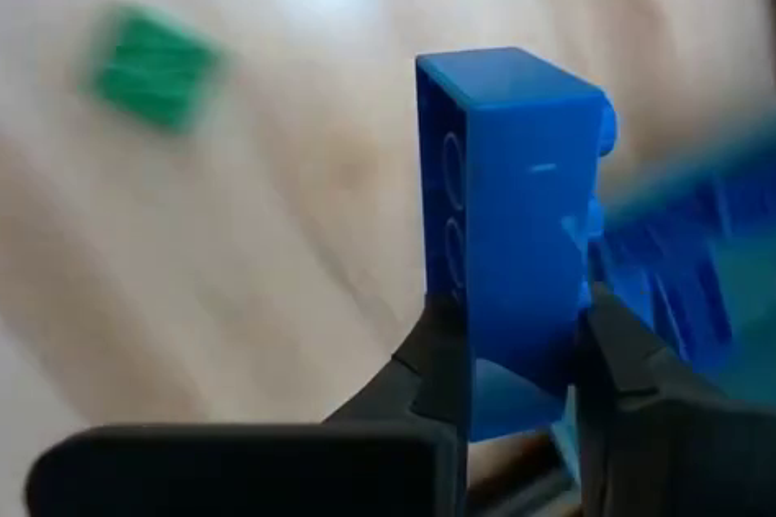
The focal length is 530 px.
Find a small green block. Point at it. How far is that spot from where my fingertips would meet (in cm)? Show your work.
Where the fingertips would meet: at (492, 315), depth ≈ 10.9 cm
Small green block: at (156, 69), depth ≈ 16.7 cm
Ahead = object depth - fingertip depth = 16.7 - 10.9 = 5.8 cm
Right of the fingertips ≈ -10.1 cm
Down from the fingertips ≈ -6.8 cm
Straight-line distance = √(ahead² + right² + down²) = √(5.8² + (-10.1)² + (-6.8)²) = 13.5 cm
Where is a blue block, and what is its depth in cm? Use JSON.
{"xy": [516, 116], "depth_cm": 7.2}
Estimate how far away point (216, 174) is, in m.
0.20
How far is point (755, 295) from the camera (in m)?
0.29
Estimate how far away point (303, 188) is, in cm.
21.0
